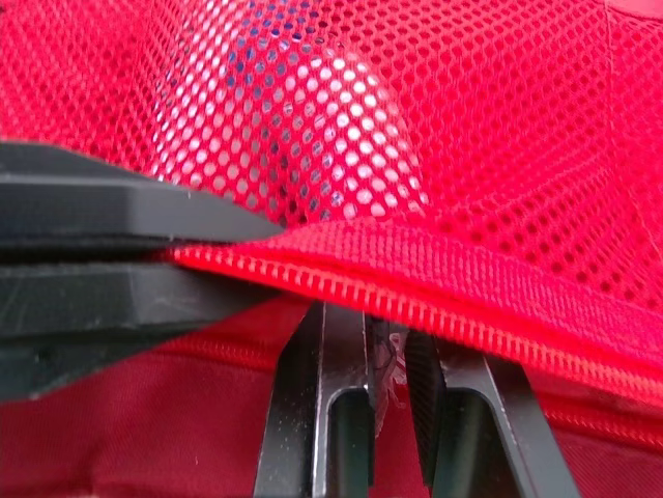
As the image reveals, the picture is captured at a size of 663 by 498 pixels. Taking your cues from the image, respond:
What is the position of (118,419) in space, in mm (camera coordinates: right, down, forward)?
(-60, 49, 112)

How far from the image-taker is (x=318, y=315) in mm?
71

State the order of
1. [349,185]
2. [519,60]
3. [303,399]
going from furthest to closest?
[519,60]
[349,185]
[303,399]

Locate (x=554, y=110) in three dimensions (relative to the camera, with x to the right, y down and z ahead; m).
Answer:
(0.068, -0.042, 0.123)

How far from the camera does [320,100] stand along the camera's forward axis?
3.99 inches

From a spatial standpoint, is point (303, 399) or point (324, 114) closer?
point (303, 399)

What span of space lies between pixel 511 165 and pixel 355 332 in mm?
73

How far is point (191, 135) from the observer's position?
0.109 metres

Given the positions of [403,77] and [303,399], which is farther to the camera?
[403,77]

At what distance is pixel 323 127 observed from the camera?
0.323 feet

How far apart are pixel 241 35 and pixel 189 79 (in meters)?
0.020

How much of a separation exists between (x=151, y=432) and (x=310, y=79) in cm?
10.5

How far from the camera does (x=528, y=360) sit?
64mm

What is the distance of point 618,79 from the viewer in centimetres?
12.9

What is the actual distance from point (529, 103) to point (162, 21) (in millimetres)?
119

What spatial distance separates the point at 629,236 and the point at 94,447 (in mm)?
159

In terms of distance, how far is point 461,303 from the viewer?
6.4cm

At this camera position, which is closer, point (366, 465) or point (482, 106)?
point (366, 465)

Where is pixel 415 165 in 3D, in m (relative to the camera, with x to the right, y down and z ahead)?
(0.021, -0.020, 0.101)

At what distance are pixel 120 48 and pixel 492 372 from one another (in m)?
0.147

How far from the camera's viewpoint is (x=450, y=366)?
62 millimetres

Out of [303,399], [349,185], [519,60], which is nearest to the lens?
[303,399]

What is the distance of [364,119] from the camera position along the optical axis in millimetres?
100
